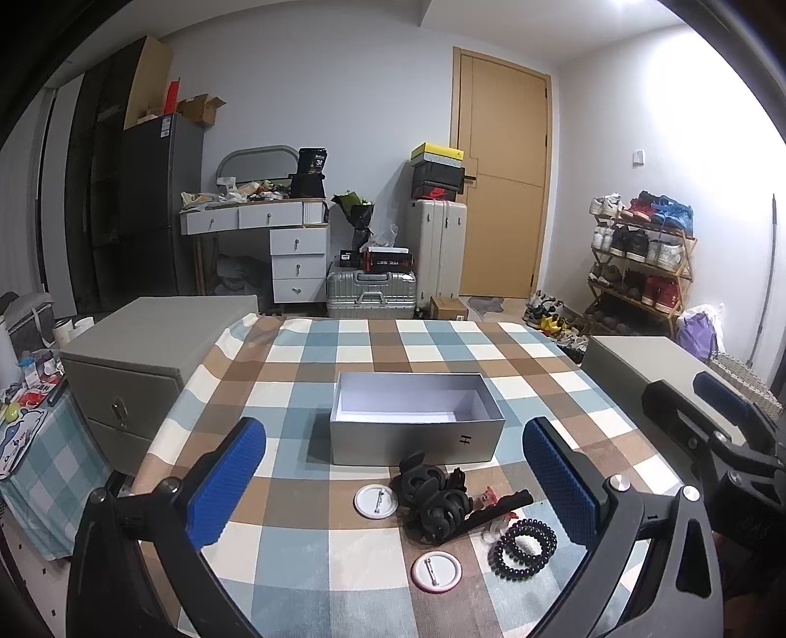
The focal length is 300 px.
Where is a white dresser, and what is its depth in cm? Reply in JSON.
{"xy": [298, 238], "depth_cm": 164.1}
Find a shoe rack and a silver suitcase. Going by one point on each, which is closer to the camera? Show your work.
Shoe rack: at (615, 222), depth ~ 129.3 cm
Silver suitcase: at (356, 293), depth ~ 157.8 cm
Comparison: 129.3 < 157.8
Closer: shoe rack
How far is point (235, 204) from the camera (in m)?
1.499
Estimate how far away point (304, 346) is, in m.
0.559
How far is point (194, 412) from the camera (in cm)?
34.7
